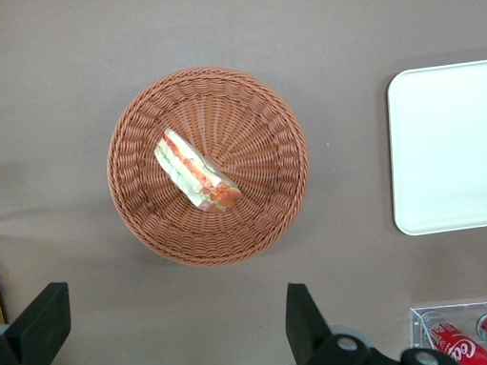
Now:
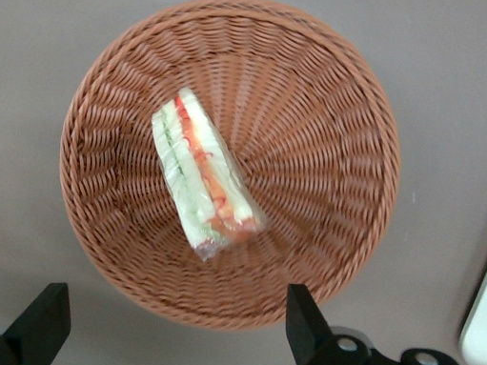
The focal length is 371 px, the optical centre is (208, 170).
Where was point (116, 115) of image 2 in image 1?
[133, 158]
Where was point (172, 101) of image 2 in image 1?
[162, 139]
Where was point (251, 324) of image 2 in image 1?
[254, 251]
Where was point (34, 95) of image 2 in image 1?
[82, 164]
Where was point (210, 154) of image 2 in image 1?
[191, 159]
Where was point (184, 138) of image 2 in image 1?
[175, 156]
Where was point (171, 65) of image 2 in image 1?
[154, 119]
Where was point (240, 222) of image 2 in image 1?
[217, 186]
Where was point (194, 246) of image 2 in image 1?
[198, 206]
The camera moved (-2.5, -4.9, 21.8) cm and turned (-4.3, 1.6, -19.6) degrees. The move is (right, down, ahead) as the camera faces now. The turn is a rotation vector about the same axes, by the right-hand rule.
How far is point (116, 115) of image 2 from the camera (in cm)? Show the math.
In image 1: (133, 158)
Lens distortion: small
Without the rotation = (133, 158) rotated by (4.3, -1.6, 19.6) degrees = (135, 104)
Shift in x = 135 - 116 = 19 px
Pixels from centre = 135 - 208 = -73 px
Depth = (focal length * move right - pixels from centre * move ahead) / shift = (371 * (-2.5) - (-73) * 21.8) / 19 = (-927.5 - (-1591.4)) / 19 = 663.9 / 19 = 34.9 cm
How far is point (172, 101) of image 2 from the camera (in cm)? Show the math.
In image 1: (162, 139)
Lens distortion: small
Without the rotation = (162, 139) rotated by (4.3, -1.6, 19.6) degrees = (169, 95)
Shift in y = 95 - 101 = -6 px, too small to triangulate
Depth: about 33.7 cm
